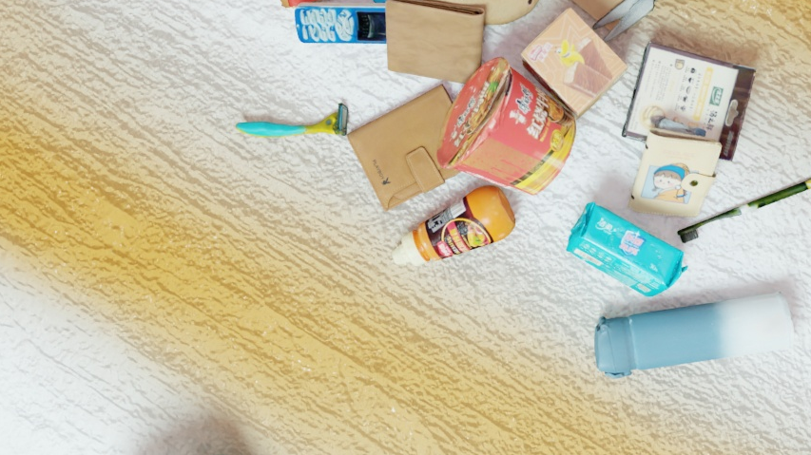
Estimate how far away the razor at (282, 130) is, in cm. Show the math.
Edge pixels: (236, 123), (347, 121)
Physical size across the view ≈ 13.2 cm
Size in pixels = sqrt((347 - 236)^2 + (123 - 121)^2) = 111 px
Focal length ≈ 870 px
Depth = focal length * physical size / size in pixels = 870 * 13.2 / 111 = 103.5 cm
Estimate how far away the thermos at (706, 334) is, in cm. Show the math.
Edge pixels: (595, 349), (792, 320)
Physical size across the view ≈ 22.5 cm
Size in pixels = sqrt((792 - 595)^2 + (349 - 320)^2) = 199 px
Depth = focal length * physical size / size in pixels = 870 * 22.5 / 199 = 98.4 cm
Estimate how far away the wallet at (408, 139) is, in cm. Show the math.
Edge pixels: (353, 152), (451, 100)
Physical size across the view ≈ 13.1 cm
Size in pixels = sqrt((451 - 353)^2 + (152 - 100)^2) = 111 px
Depth = focal length * physical size / size in pixels = 870 * 13.1 / 111 = 102.7 cm
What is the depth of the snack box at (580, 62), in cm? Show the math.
Edge pixels: (542, 31), (603, 94)
Physical size across the view ≈ 10.1 cm
Size in pixels = sqrt((603 - 542)^2 + (94 - 31)^2) = 88 px
Depth = focal length * physical size / size in pixels = 870 * 10.1 / 88 = 99.9 cm
